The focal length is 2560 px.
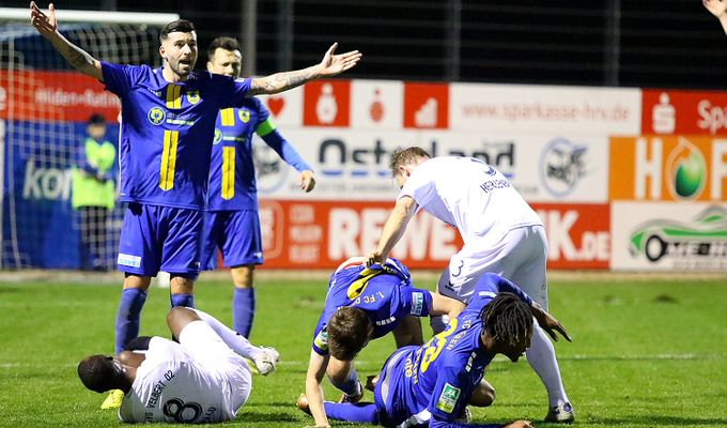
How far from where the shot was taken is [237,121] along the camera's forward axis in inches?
799

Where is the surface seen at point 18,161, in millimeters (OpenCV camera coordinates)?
(-4659, -715, 34656)

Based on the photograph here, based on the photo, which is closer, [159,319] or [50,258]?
[159,319]

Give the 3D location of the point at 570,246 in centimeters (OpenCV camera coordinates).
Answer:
(294, 46, 3647)

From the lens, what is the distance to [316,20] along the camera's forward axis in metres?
37.9

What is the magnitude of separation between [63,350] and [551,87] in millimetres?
16808

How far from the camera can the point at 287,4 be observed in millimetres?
38500

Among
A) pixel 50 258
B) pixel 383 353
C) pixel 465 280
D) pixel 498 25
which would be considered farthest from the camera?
pixel 498 25

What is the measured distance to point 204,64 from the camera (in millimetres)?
41250

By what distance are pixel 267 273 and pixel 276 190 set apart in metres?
1.48

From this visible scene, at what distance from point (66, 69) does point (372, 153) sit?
454 centimetres

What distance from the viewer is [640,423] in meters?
14.6

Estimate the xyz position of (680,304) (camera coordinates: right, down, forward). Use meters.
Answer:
(3.77, 1.07, 30.50)

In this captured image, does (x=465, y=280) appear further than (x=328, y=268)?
No

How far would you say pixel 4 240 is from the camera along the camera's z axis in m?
34.6

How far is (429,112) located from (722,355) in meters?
15.0

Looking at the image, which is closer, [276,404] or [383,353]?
[276,404]

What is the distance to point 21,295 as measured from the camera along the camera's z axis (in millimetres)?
29859

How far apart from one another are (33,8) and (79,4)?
23.2m

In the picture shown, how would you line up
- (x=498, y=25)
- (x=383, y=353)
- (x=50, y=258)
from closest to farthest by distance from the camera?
(x=383, y=353), (x=50, y=258), (x=498, y=25)

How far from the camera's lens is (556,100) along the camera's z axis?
1453 inches

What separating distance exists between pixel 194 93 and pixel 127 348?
2.48 metres

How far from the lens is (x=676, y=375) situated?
62.5 feet
